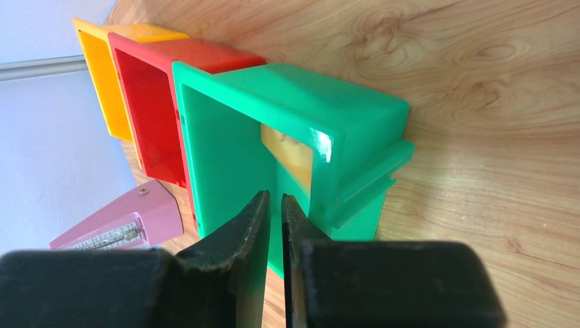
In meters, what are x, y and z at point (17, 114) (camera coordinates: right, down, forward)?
(-0.602, -0.107, 0.649)

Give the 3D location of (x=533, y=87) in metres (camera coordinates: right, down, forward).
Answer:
(0.099, -0.030, 0.117)

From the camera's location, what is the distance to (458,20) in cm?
12.7

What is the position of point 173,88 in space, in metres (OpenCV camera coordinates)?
(-0.070, -0.045, 0.179)

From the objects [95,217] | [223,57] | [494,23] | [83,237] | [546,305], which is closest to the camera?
[494,23]

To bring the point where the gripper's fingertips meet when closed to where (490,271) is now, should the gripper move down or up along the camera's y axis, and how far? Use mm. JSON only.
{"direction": "down", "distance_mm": 41}

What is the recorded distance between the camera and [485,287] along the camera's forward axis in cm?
3.1

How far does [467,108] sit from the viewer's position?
13.7cm

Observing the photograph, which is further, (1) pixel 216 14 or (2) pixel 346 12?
(1) pixel 216 14

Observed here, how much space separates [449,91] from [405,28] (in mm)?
38

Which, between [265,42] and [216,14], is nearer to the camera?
[265,42]

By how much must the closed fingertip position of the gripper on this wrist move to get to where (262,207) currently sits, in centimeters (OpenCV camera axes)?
(-0.4, 0.1, -2.8)

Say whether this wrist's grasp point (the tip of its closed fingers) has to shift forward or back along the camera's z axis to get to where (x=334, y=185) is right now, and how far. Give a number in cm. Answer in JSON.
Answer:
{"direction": "back", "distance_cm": 4.0}

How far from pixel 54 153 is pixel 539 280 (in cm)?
87.9

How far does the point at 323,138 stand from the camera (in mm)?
103

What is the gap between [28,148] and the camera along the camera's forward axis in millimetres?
664

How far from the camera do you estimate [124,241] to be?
518mm

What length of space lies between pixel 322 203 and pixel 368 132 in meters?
0.038

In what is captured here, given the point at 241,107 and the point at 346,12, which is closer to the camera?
the point at 241,107

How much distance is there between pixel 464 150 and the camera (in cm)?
14.4

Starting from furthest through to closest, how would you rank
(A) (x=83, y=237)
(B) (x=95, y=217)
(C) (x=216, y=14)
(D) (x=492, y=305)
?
(B) (x=95, y=217)
(A) (x=83, y=237)
(C) (x=216, y=14)
(D) (x=492, y=305)

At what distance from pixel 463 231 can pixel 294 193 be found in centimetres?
12.9

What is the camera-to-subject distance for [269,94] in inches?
5.66

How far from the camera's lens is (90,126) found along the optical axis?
2.415 feet

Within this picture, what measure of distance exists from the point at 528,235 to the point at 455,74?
83 millimetres

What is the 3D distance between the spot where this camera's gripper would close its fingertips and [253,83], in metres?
0.064

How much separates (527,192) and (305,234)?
0.111 metres
